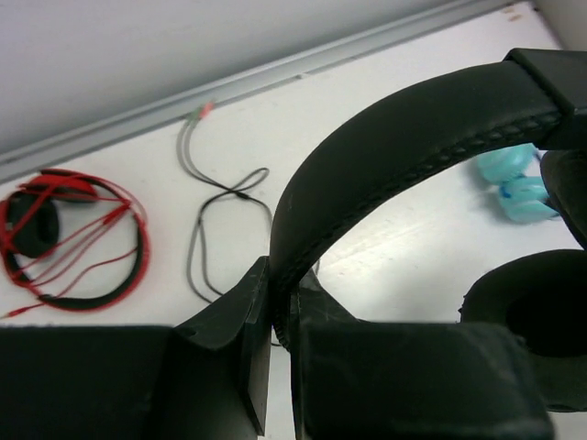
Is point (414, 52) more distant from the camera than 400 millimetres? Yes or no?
Yes

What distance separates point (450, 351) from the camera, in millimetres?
33 millimetres

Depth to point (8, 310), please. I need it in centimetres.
48.7 centimetres

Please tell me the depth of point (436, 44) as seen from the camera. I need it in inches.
25.5 inches

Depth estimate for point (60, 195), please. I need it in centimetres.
46.4 centimetres

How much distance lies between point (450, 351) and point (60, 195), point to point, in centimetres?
54.0 centimetres

